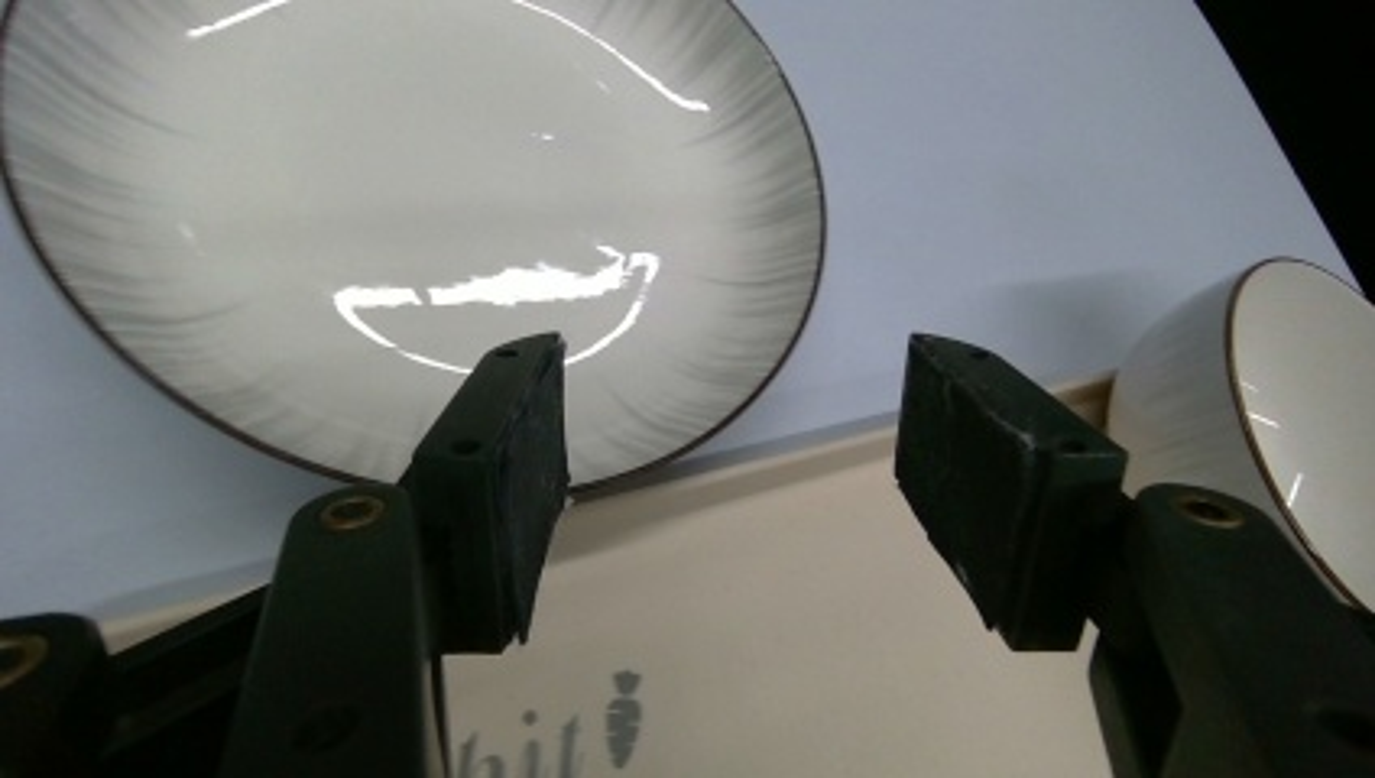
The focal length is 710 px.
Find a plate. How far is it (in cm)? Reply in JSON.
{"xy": [345, 189], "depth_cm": 17.3}
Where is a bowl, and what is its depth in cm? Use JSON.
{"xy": [1224, 410], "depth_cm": 18.6}
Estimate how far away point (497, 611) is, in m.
0.077
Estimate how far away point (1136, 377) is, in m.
0.217
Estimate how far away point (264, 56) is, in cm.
17.4
